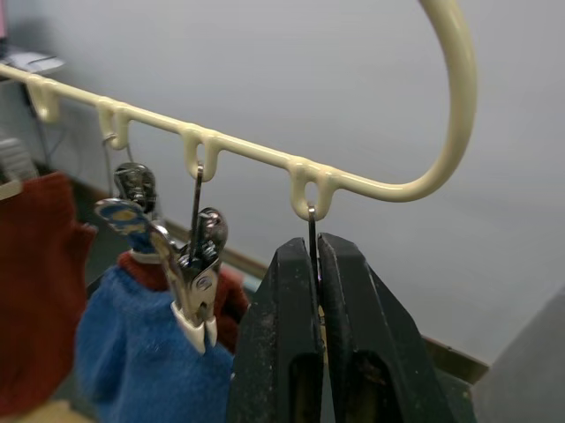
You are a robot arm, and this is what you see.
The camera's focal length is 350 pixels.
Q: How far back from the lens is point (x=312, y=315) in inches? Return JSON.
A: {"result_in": 2.6}
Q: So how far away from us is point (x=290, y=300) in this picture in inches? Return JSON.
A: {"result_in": 2.7}
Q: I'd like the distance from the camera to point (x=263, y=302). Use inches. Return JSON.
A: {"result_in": 2.9}
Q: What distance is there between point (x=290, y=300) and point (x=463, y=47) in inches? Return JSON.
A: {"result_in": 2.7}
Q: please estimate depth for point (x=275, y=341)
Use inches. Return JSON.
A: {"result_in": 2.5}
